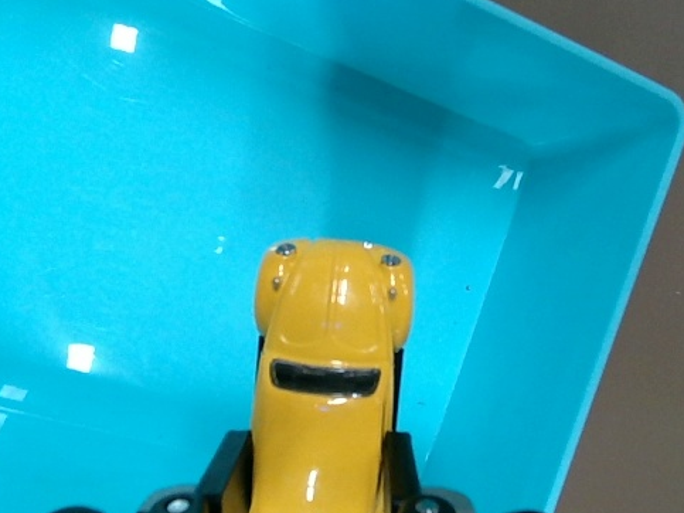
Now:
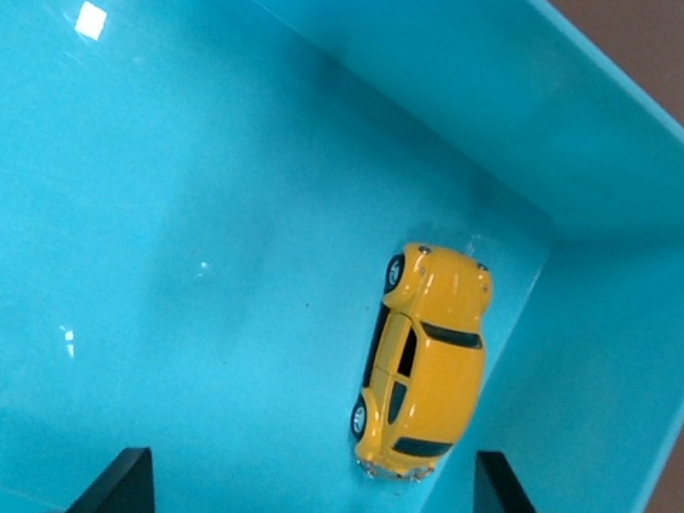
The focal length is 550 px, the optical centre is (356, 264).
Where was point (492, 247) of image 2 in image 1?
[474, 178]
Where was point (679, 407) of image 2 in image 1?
[625, 286]
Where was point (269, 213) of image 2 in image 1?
[273, 187]
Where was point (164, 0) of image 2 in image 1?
[154, 34]
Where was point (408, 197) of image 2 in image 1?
[389, 150]
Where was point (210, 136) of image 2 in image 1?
[212, 135]
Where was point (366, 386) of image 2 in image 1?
hidden
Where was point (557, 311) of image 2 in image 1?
[539, 223]
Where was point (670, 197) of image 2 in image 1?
[602, 106]
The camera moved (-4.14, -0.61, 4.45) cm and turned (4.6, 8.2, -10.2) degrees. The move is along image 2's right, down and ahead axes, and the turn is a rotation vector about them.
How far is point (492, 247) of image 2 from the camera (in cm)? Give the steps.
In image 1: (474, 178)
Lens distortion: small
Without the rotation = (474, 178) rotated by (-4.6, -8.2, 10.2) degrees = (402, 239)
Disparity in x = 402 − 492 = -90 px
Pixels from centre = 402 − 356 = 46 px
Depth = (focal length × move right − pixels from centre × move ahead) / disparity = (550 × (-4.14) − 46 × 4.45) / (-90) = (-2277 − 204.7) / (-90) = -2481.7 / (-90) = 27.6 cm
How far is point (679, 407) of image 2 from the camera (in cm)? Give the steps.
In image 1: (625, 286)
Lens distortion: small
Without the rotation = (625, 286) rotated by (-4.6, -8.2, 10.2) degrees = (524, 366)
Disparity in x = 524 − 679 = -155 px
Pixels from centre = 524 − 356 = 168 px
Depth = (focal length × move right − pixels from centre × move ahead) / disparity = (550 × (-4.14) − 168 × 4.45) / (-155) = (-2277 − 747.6) / (-155) = -3024.6 / (-155) = 19.5 cm
